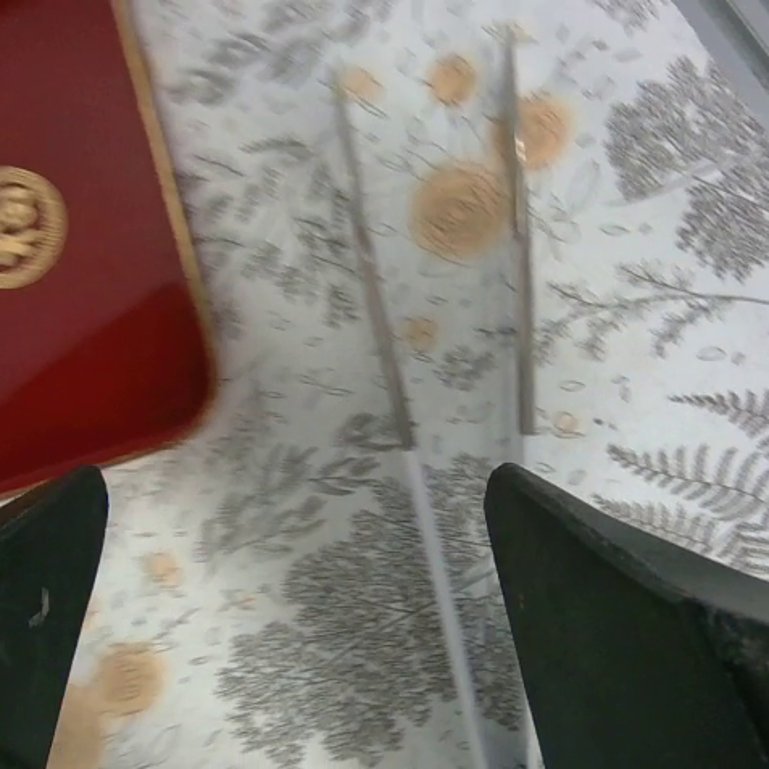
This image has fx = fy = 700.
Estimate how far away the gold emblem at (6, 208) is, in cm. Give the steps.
Real size ≈ 5.6 cm
Endpoints: (6, 166), (6, 287)
Size in the image = 287 - 166 = 121 px
Depth = focal length * real size / size in the image = 700 * 5.6 / 121 = 32.4 cm
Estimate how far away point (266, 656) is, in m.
0.286
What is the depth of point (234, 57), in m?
0.302
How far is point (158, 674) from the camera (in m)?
0.294
